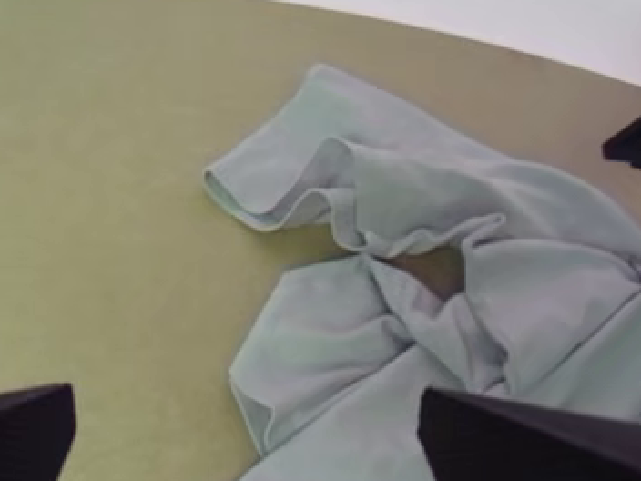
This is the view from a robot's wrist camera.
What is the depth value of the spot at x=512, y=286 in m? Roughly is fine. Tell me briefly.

The spot at x=512, y=286 sits about 0.38 metres away.

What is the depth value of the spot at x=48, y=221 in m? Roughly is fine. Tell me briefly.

The spot at x=48, y=221 sits about 0.35 metres away.

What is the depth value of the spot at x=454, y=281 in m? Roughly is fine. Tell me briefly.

The spot at x=454, y=281 sits about 0.39 metres away.

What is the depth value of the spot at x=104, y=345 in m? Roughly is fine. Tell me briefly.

The spot at x=104, y=345 sits about 0.32 metres away.

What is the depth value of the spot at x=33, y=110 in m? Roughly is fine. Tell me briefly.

The spot at x=33, y=110 sits about 0.39 metres away.

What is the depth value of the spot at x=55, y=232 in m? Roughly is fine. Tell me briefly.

The spot at x=55, y=232 sits about 0.35 metres away.

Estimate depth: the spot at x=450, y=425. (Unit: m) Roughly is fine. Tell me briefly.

It's roughly 0.10 metres from the lens.

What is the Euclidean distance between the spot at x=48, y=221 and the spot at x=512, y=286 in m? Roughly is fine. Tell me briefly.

Roughly 0.29 metres.

